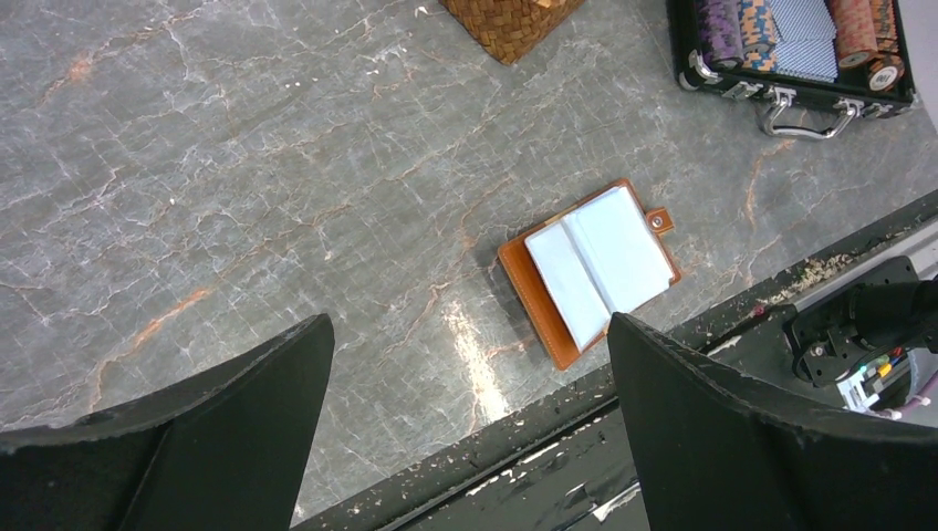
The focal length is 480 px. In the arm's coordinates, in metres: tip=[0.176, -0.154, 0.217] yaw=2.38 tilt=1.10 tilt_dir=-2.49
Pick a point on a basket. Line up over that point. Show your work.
Basket: at (509, 24)
Where the gripper would land: (390, 348)
Gap right in the image ≈ 0.078 m
Gap up in the image ≈ 0.246 m
Image right, in the arm's axes = (cos(yaw), sin(yaw)) = (cos(2.38), sin(2.38)) = (-0.724, 0.690)
Image up, in the arm's axes = (-sin(yaw), cos(yaw)) = (-0.690, -0.724)
Move = gap right · image right + gap up · image up = 0.078 · (-0.724, 0.690) + 0.246 · (-0.690, -0.724) = (-0.226, -0.124) m
Target = tip + move = (0.176, -0.154) + (-0.226, -0.124) = (-0.050, -0.278) m
Length of the move = √((-0.226)² + (-0.124)²) = 0.258 m
Already lined up (within 0.02 m)? 0.258 ≥ 0.02, so no
